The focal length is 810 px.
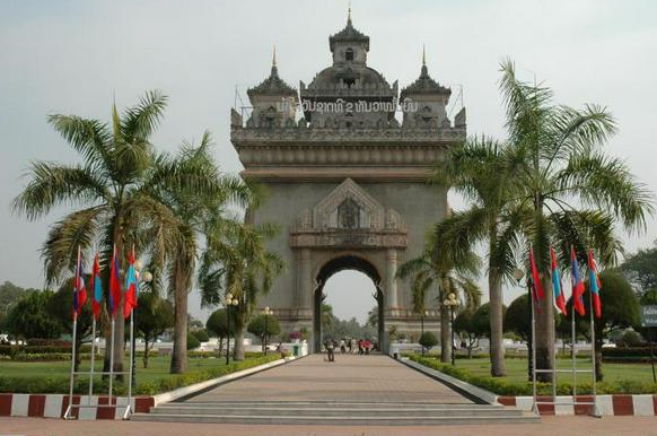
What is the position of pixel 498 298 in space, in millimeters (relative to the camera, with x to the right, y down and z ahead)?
(4540, 2156, 21630)

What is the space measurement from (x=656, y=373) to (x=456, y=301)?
8882 millimetres

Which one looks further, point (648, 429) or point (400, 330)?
point (400, 330)

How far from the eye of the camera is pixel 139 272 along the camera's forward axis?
20923mm

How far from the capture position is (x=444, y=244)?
64.4 ft

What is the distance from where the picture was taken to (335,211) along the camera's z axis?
51.5 meters

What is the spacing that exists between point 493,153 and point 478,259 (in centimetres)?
612

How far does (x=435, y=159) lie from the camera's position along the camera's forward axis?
52.5m

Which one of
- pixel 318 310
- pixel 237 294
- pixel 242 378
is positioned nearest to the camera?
pixel 242 378

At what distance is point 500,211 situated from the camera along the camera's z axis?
19.0m

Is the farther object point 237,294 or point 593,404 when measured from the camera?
point 237,294

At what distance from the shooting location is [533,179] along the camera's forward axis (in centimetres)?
1790

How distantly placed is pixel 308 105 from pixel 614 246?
44094 mm

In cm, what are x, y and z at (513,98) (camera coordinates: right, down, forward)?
(423, -273, 1852)

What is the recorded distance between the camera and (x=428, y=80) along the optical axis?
5902 centimetres

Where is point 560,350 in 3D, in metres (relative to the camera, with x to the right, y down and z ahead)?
(16.47, 9.42, 57.47)

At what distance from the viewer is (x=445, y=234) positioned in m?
19.8

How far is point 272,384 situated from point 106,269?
6.01 metres

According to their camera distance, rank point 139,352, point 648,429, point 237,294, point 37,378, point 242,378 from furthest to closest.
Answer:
point 139,352 → point 237,294 → point 242,378 → point 37,378 → point 648,429

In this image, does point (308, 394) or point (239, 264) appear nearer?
point (308, 394)

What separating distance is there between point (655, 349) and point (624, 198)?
2153cm

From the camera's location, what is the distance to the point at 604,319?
86.8ft

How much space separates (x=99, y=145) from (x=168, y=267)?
4228 millimetres
